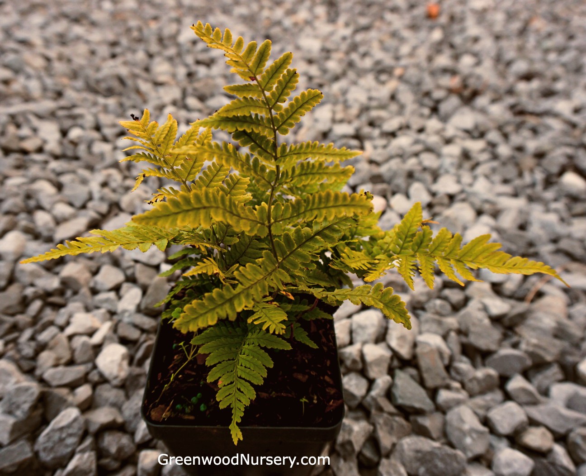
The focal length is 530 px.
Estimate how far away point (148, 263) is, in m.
0.42
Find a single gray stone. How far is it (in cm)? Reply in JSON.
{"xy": [60, 438], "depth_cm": 32.2}
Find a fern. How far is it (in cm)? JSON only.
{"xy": [268, 227], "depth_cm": 21.6}
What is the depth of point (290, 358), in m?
0.27
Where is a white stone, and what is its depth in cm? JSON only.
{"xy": [114, 363], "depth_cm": 36.4}
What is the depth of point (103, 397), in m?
0.35
